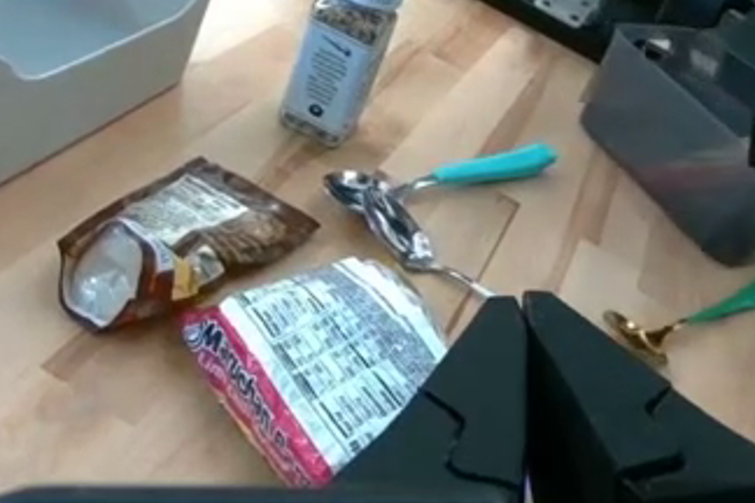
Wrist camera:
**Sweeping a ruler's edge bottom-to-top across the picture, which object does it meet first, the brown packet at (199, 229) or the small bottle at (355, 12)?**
the brown packet

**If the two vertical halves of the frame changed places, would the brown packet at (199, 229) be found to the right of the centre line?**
yes

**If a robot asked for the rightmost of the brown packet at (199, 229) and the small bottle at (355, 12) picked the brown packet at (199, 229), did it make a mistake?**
yes

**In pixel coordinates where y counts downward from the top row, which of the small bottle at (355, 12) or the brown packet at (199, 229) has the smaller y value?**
the small bottle

